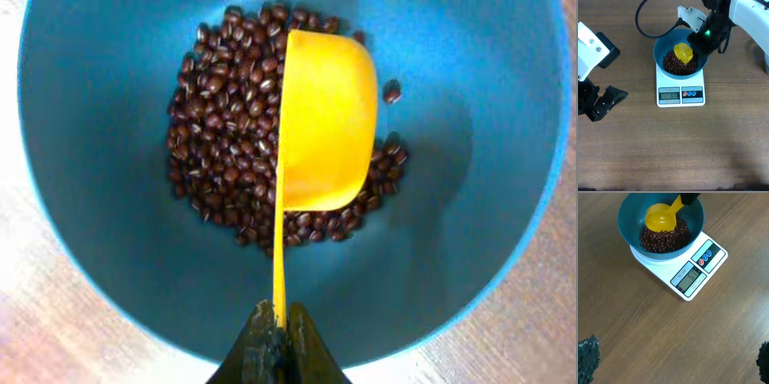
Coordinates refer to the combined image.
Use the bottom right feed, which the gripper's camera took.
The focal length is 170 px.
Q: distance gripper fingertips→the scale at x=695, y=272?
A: Approx. 30.7 cm
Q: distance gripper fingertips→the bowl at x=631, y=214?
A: Approx. 35.1 cm
